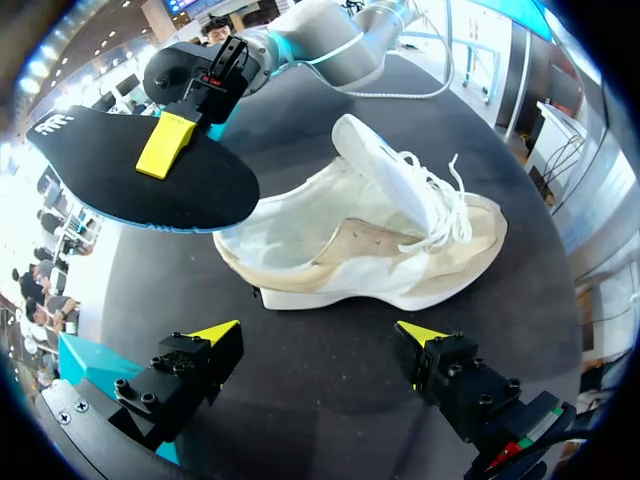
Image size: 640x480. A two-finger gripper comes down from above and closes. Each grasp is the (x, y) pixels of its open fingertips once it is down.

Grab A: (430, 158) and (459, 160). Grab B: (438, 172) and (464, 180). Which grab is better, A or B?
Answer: B

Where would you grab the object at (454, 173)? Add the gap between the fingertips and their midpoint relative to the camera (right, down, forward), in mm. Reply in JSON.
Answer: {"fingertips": [[441, 180], [461, 175]], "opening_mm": 39, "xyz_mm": [189, -95, 248]}

